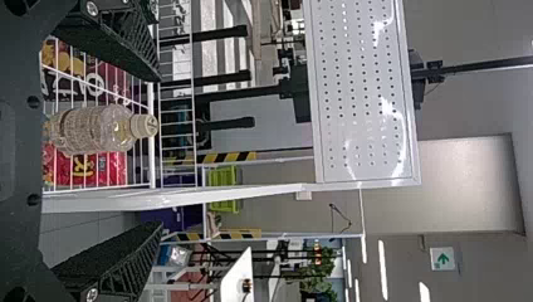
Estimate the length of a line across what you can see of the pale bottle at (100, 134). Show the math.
Real size ~ 5.6 cm
Edge pixels: (98, 106), (102, 151)
Apparent size = sqrt((102 - 98)**2 + (151 - 106)**2) = 45 px
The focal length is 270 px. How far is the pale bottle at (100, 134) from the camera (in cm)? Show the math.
Distance = focal length * real size / apparent size = 270 * 5.6 / 45 = 33.6 cm
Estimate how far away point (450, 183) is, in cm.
182.6
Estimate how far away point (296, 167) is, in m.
2.061
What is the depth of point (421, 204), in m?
1.839
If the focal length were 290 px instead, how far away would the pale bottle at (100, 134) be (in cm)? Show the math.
Distance = focal length * real size / apparent size = 290 * 5.6 / 45 = 36.1 cm
